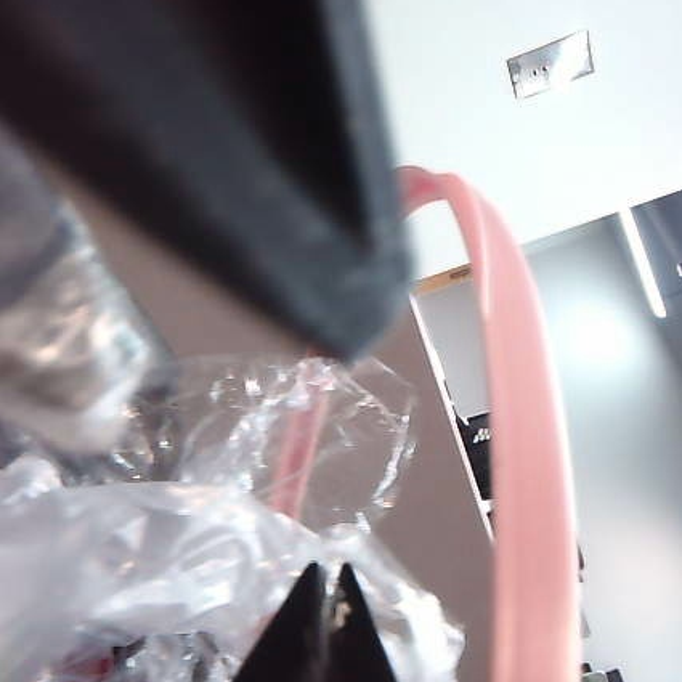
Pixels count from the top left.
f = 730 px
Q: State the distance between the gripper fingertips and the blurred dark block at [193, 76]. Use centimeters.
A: 7.4
